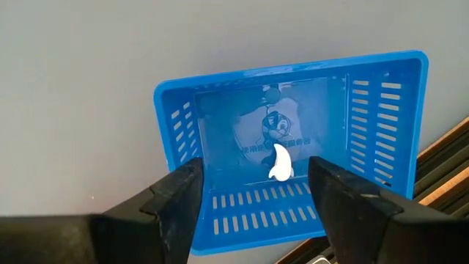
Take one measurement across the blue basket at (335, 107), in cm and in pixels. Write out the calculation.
True size ≈ 15.0 cm
Edges: (170, 170), (418, 134)
Size in pixels = √((418 − 170)² + (170 − 134)²) = 251 px
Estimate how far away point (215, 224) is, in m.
0.173
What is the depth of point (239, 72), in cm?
12.2
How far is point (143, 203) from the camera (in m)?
0.065
